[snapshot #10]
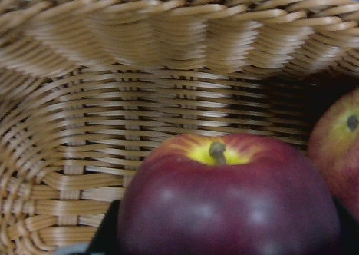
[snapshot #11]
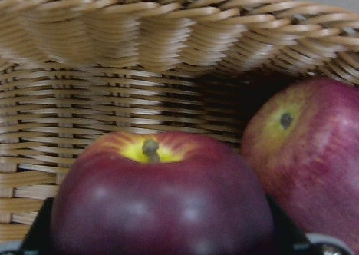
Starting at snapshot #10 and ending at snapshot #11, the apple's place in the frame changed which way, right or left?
left
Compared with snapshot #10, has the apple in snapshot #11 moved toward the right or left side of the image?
left
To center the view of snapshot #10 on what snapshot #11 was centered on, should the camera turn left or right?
right
